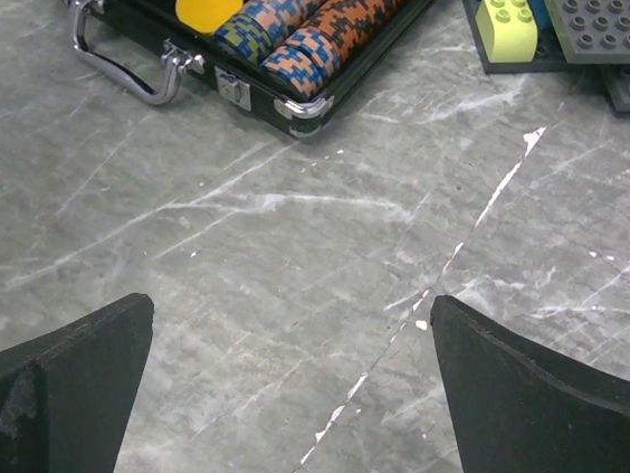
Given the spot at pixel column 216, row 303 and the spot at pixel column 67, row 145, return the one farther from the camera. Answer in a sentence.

I think the spot at pixel column 67, row 145.

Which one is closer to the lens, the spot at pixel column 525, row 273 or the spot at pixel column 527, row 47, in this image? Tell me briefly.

the spot at pixel column 525, row 273

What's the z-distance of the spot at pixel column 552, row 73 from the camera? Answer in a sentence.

The depth is 37.0 centimetres.

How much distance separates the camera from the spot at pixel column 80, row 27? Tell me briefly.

Approximately 35.2 centimetres.

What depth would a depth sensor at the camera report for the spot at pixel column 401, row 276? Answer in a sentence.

I'd estimate 29.4 centimetres.

